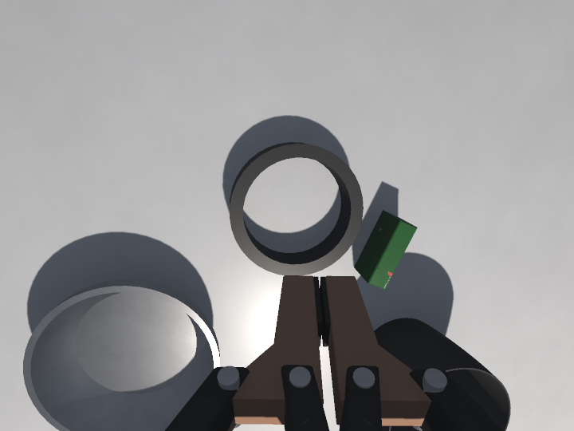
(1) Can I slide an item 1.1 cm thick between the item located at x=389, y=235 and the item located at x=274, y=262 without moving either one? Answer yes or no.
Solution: yes
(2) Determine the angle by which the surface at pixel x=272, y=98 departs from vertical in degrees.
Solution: 90°
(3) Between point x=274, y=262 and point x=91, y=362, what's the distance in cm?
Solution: 16.1 cm
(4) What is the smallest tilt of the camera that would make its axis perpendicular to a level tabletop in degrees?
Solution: 16°
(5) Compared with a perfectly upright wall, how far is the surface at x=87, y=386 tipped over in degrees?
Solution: 46°
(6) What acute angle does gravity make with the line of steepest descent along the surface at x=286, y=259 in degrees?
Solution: 1°
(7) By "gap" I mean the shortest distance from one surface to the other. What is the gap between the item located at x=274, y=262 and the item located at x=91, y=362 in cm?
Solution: 4.9 cm
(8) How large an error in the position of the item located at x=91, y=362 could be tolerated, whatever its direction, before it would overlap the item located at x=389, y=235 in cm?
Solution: 11.5 cm
